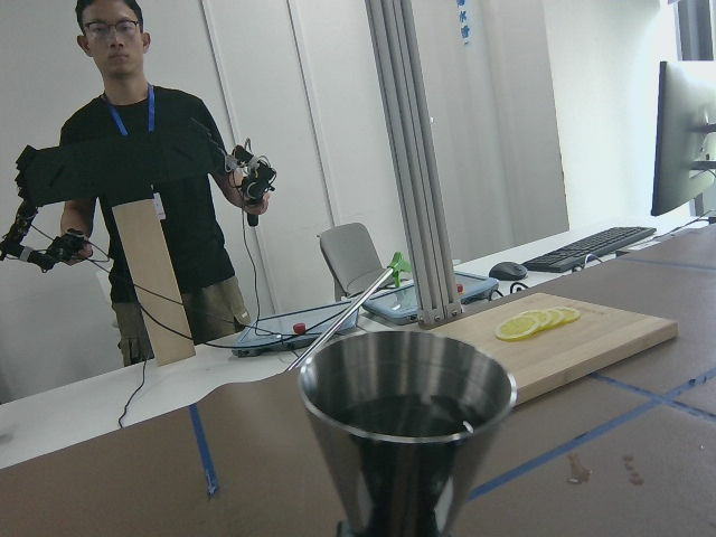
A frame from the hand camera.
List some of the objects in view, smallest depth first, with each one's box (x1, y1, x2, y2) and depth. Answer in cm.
wooden cutting board: [432, 293, 678, 403], 61.2 cm
lemon slice: [494, 314, 540, 341], 67.7 cm
lemon slice: [544, 308, 565, 330], 68.2 cm
lemon slice: [554, 307, 581, 323], 69.1 cm
lemon slice: [518, 309, 550, 330], 69.3 cm
aluminum extrusion post: [366, 0, 462, 324], 73.8 cm
computer monitor: [651, 62, 716, 216], 117.6 cm
blue gray tray: [233, 301, 358, 357], 121.4 cm
wooden plank: [113, 199, 196, 366], 122.0 cm
blue gray tray: [364, 272, 499, 324], 124.6 cm
black computer mouse: [489, 262, 527, 281], 138.2 cm
black keyboard: [522, 227, 656, 273], 140.2 cm
gray chair: [318, 223, 385, 301], 227.0 cm

